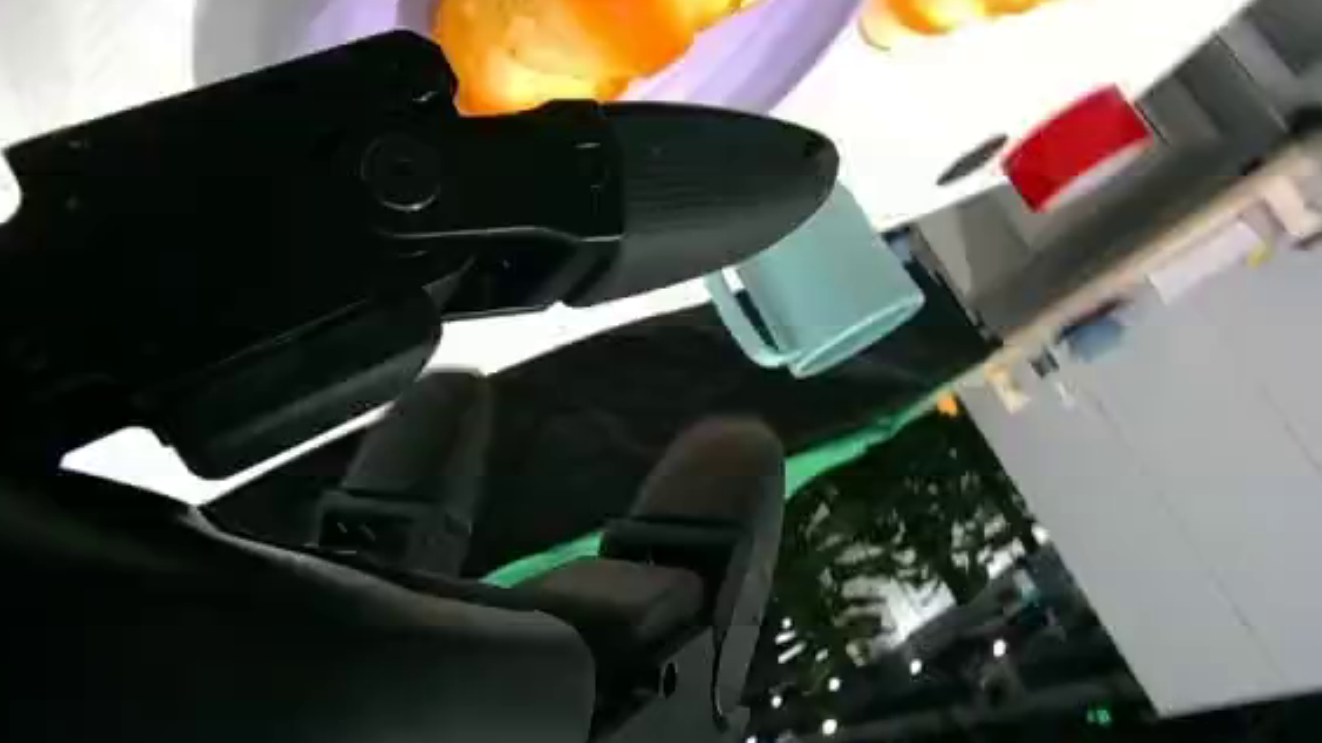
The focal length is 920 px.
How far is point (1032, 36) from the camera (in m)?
0.489
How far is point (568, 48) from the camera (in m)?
0.202
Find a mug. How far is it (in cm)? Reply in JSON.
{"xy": [830, 289], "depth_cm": 46.2}
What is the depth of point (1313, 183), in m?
1.611
